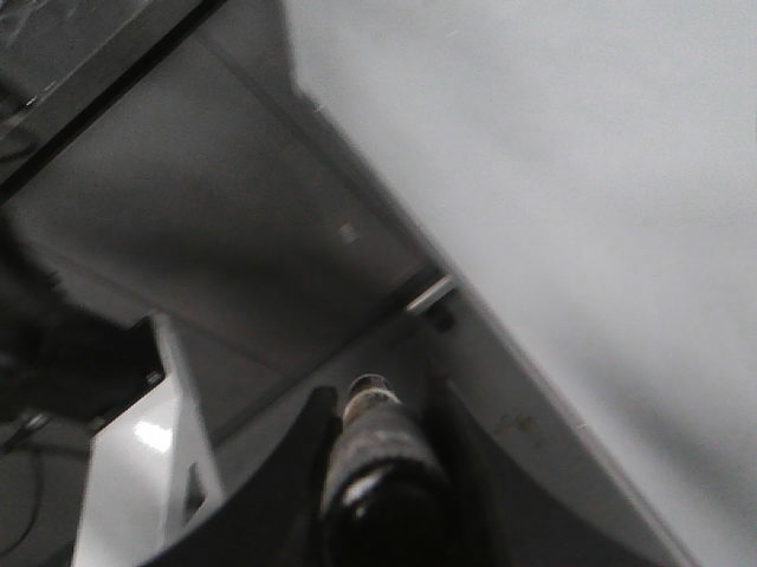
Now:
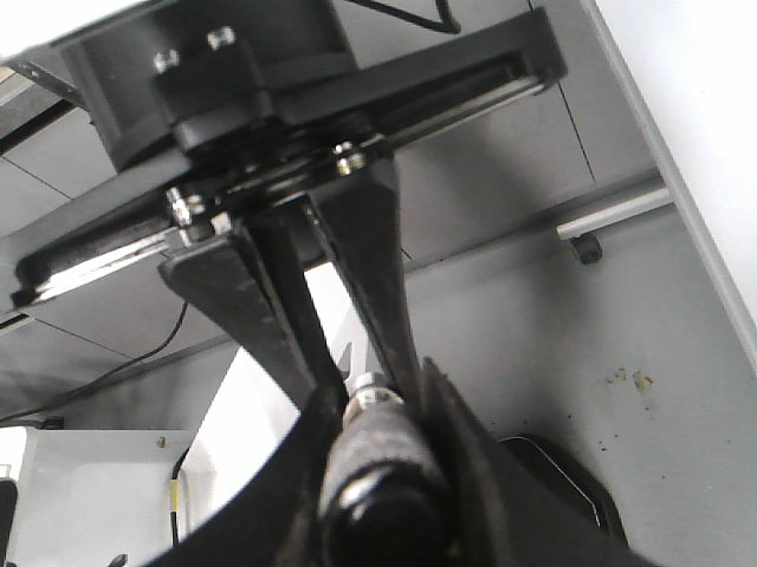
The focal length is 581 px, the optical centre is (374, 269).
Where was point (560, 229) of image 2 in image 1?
[411, 306]
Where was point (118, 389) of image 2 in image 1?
out of view
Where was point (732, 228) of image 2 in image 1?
[472, 260]
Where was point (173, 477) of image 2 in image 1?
out of view
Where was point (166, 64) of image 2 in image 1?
out of view
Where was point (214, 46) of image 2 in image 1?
out of view
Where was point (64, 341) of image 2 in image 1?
out of view
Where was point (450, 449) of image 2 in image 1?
on the gripper
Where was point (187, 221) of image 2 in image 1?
out of view
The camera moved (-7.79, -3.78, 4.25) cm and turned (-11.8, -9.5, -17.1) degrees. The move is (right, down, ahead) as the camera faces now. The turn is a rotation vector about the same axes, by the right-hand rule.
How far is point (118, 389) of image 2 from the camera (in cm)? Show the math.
Same point in image 1: out of view, so can't triangulate
Depth ≈ 172.0 cm
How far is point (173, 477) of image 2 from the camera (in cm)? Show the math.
Same point in image 1: out of view, so can't triangulate
Depth ≈ 59.7 cm
